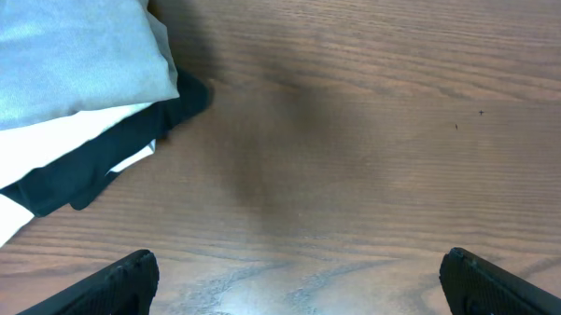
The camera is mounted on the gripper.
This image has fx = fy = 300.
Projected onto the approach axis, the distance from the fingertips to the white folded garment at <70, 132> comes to eleven centimetres.
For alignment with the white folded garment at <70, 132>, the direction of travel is left.
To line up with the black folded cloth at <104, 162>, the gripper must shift left.
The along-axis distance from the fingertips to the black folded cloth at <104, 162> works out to thirteen centimetres.
